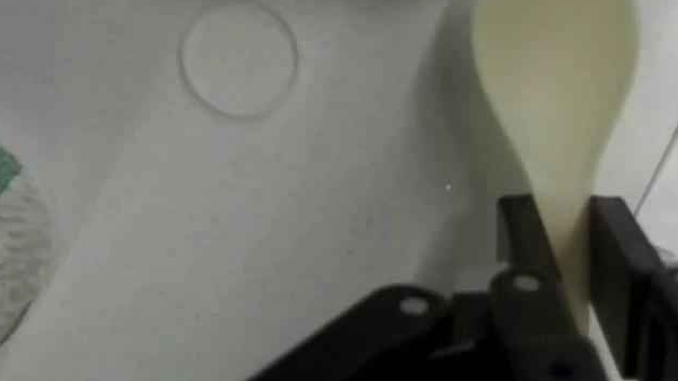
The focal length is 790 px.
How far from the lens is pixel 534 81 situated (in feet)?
0.520

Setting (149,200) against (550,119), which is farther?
(149,200)

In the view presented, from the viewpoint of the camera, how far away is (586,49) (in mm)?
160

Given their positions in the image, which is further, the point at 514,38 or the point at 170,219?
the point at 170,219

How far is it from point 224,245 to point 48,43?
0.201 ft

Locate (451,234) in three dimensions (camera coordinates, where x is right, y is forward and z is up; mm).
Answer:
(28, 194, -11)

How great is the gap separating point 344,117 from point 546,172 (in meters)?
0.055

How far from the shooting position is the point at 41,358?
0.196 meters

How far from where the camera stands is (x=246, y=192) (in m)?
0.193

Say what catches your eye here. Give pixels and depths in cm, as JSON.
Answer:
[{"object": "slim white plastic spoon", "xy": [557, 100], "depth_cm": 15.8}]

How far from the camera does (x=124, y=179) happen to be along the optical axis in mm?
192

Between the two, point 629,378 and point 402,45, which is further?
point 402,45

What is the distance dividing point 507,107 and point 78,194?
102 mm

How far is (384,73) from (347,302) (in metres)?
0.057

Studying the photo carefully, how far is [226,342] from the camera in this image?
7.75 inches

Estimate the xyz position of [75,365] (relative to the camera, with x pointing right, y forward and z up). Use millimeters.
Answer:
(-62, 197, -41)

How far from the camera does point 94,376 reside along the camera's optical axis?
19.7cm

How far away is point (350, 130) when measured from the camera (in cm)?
19.1
